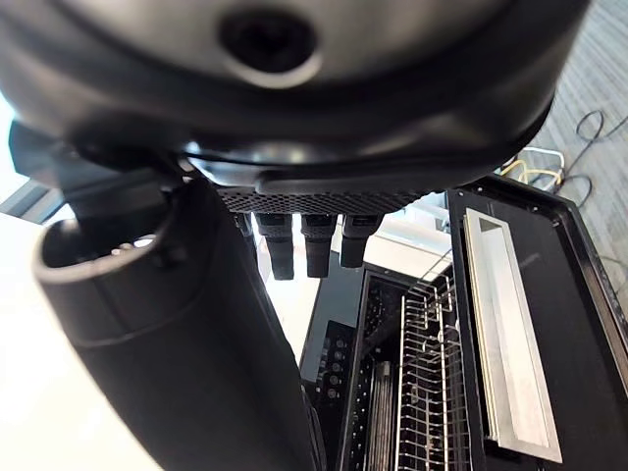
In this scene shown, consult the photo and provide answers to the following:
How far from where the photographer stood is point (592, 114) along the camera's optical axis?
3.741 feet

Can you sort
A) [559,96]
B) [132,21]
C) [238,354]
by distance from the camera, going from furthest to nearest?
[559,96] > [238,354] > [132,21]

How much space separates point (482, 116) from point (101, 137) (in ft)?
0.210

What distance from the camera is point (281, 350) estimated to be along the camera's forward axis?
73 millimetres

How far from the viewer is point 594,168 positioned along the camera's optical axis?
1078 millimetres

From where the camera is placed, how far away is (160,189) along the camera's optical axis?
2.04 inches

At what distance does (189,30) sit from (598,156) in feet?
4.956

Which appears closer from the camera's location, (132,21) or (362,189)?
(132,21)

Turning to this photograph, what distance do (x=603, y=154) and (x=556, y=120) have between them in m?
0.391

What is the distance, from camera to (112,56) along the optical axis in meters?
0.039

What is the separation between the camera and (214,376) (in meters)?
0.058

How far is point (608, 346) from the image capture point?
0.332 metres

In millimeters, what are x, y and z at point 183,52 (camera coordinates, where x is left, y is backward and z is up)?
(17, -40, 26)

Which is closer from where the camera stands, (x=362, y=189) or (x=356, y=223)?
(x=362, y=189)

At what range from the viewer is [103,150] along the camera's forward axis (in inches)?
1.94

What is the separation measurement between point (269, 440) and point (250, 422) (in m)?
0.010

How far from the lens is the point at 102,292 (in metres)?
0.048

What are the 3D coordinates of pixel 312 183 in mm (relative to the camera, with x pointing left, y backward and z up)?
(0, -61, 13)

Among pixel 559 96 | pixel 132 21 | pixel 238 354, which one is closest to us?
pixel 132 21

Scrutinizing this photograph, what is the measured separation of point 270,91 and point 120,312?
1.70 inches

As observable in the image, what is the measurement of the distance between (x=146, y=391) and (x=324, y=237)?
0.374ft

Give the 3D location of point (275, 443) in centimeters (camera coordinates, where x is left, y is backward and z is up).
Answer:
(0.9, -7.4, -4.9)

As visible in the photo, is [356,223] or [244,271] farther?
[356,223]
